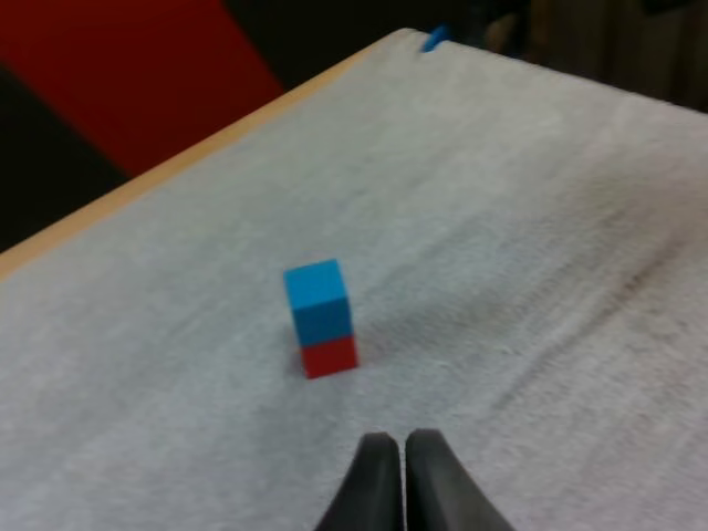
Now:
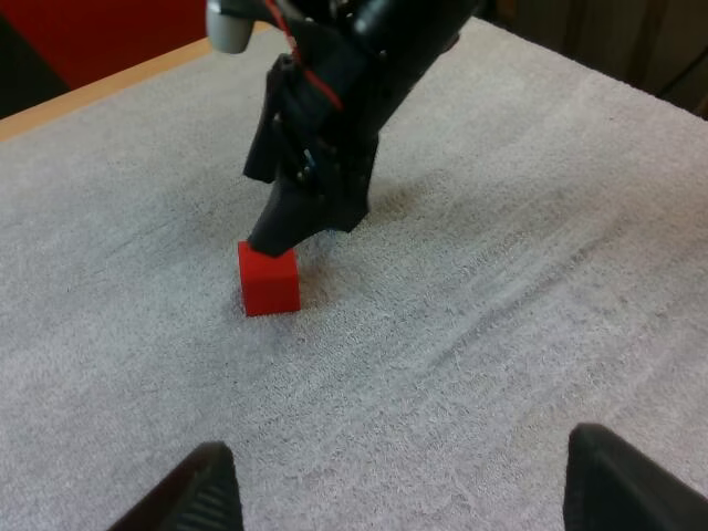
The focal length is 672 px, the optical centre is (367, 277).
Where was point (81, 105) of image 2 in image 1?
[140, 194]
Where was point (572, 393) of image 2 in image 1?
[640, 424]
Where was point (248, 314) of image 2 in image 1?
[309, 377]
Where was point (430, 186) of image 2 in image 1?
[475, 229]
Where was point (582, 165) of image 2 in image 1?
[627, 190]
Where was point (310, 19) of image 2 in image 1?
moved
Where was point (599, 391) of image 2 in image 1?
[667, 419]
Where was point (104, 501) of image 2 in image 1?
out of view
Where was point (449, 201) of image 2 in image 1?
[495, 243]
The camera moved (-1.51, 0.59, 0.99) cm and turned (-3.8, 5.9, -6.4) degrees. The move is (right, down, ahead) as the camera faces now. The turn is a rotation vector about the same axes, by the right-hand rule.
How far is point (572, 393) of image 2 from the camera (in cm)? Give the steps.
Same point in image 1: (640, 424)
Lens distortion: small
With the camera's turn undone = (640, 424) rotated by (3.8, -5.9, 6.4) degrees = (545, 398)
Disparity in x = 545 - 572 = -27 px
Pixels from centre = 545 - 367 = 178 px
Depth = (focal length · move right - pixels from centre · move ahead) / disparity = (672 · (-1.51) - 178 · 0.99) / (-27) = (-1014.72 - 176.22) / (-27) = -1190.94 / (-27) = 44.1 cm
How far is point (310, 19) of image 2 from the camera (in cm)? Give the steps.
Same point in image 1: it moved, so can't triangulate
Depth ≈ 34.1 cm
